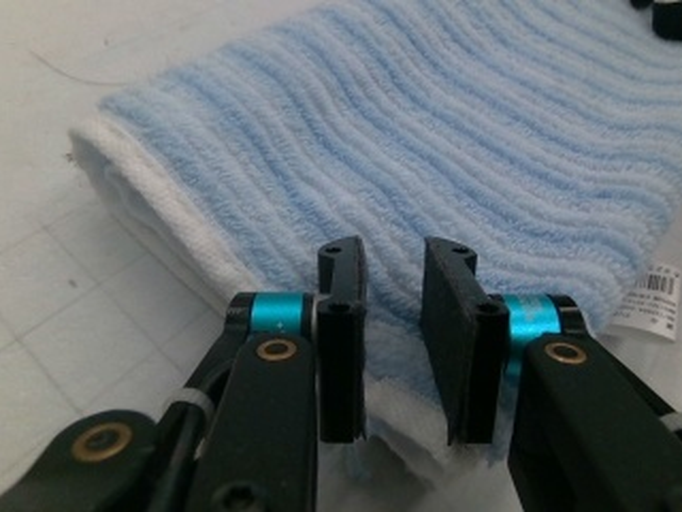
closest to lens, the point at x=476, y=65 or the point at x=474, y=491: The point at x=474, y=491.
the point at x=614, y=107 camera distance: 16.6 centimetres.
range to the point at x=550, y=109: 16.3 centimetres.
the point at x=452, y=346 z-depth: 7.9 centimetres.
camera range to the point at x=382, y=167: 13.1 centimetres.
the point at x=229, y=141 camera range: 11.5 centimetres.
